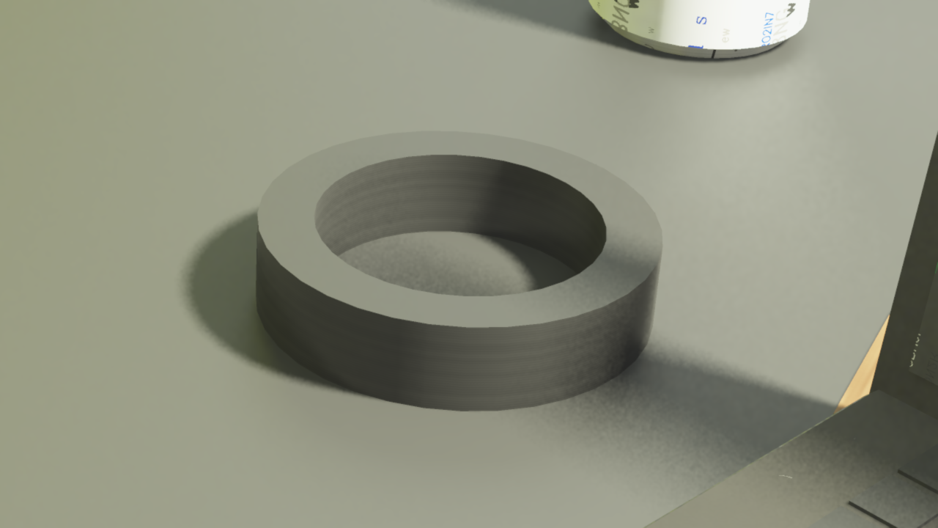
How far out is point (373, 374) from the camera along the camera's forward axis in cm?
54.7

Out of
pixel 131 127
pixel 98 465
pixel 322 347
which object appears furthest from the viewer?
pixel 131 127

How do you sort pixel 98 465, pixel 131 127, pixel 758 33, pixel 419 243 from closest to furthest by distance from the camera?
1. pixel 98 465
2. pixel 419 243
3. pixel 131 127
4. pixel 758 33

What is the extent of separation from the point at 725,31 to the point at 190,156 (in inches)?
7.35

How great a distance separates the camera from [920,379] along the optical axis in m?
0.536

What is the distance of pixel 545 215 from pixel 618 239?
4.0 cm

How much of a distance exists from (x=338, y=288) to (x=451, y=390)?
3.7cm

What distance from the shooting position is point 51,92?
685mm

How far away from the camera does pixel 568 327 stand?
0.544 meters

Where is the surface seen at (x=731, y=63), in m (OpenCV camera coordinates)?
(0.086, -0.066, 0.738)

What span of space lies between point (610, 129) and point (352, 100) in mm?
80

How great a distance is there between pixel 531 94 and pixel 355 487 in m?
0.222

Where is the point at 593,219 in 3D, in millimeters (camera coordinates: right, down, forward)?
(33, -12, 596)

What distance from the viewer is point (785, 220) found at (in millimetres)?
645

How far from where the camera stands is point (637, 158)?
2.210ft

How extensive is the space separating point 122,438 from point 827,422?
0.167m

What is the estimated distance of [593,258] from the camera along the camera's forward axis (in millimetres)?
599

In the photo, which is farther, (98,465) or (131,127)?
(131,127)

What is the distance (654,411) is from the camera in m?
0.553

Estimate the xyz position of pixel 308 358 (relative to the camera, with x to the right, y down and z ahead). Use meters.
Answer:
(-0.040, 0.023, 0.557)

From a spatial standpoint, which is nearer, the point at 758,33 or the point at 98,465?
the point at 98,465

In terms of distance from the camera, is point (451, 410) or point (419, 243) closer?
point (451, 410)

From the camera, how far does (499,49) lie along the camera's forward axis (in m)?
0.736
